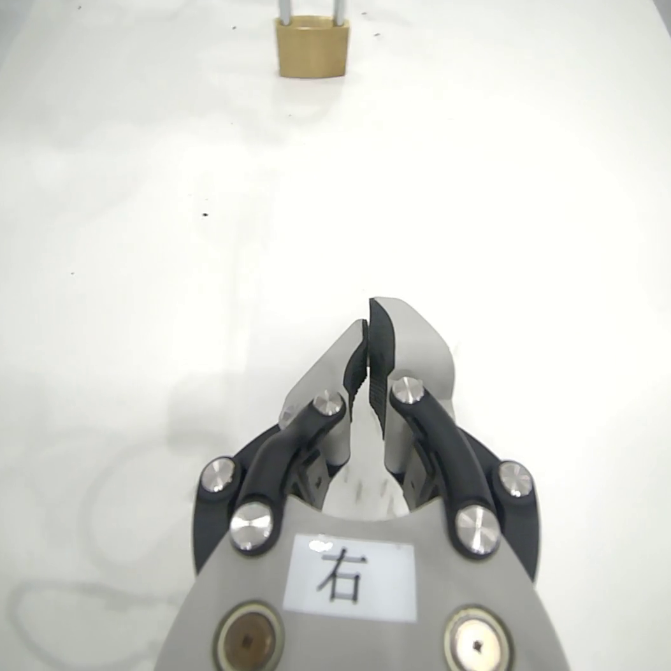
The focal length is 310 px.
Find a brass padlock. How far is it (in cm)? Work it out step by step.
Location: (313, 50)
Opposite edges: (276, 38), (348, 38)
Span in the image = 348 - 276 = 72 px
Actual span: about 4.6 cm
Distance from the camera = focal length * actual span / span in the image = 310 * 4.6 / 72 = 19.8 cm
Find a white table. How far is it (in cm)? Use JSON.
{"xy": [517, 189], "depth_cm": 20.8}
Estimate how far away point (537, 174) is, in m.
0.214
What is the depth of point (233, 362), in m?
0.156
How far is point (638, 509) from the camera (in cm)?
16.5
